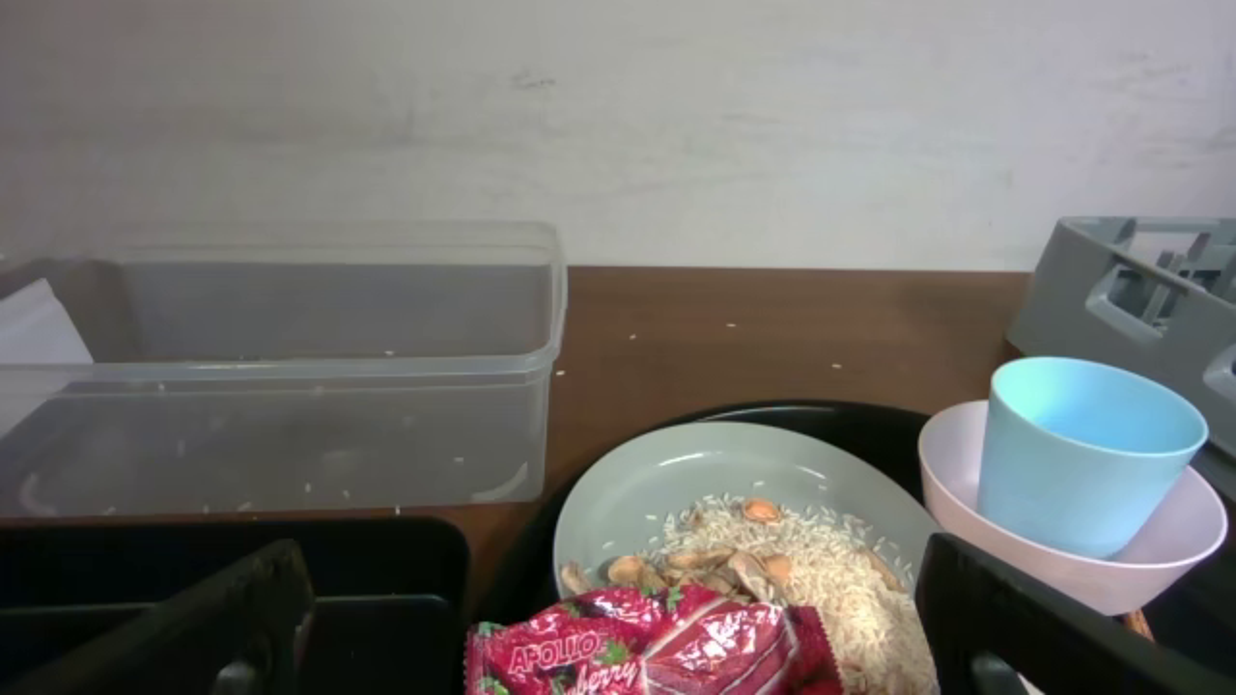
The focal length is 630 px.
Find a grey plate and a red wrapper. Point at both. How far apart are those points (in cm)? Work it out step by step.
Grey plate: pixel (688, 462), depth ≈ 36.0 cm
Red wrapper: pixel (676, 639), depth ≈ 23.9 cm
Offset across the image ≈ 5.0 cm
Depth offset = 36.0 - 23.9 = 12.1 cm
Total distance = sqrt(offset across the image^2 + depth offset^2) = sqrt(5.0^2 + 12.1^2) = 13.1 cm
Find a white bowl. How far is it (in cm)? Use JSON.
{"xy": [1113, 585], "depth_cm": 25.1}
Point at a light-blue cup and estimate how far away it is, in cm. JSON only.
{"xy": [1063, 446], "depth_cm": 25.3}
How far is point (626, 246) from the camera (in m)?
0.621
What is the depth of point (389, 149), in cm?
56.3
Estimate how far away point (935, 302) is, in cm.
58.0
